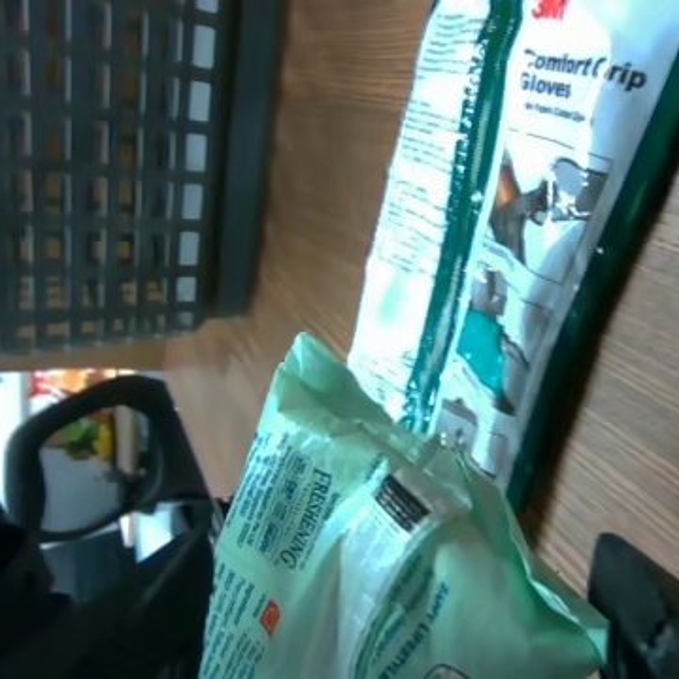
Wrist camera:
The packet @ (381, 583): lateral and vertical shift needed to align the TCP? Left by 0.3cm, then down by 1.0cm.
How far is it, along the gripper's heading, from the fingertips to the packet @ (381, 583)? 0.6cm.
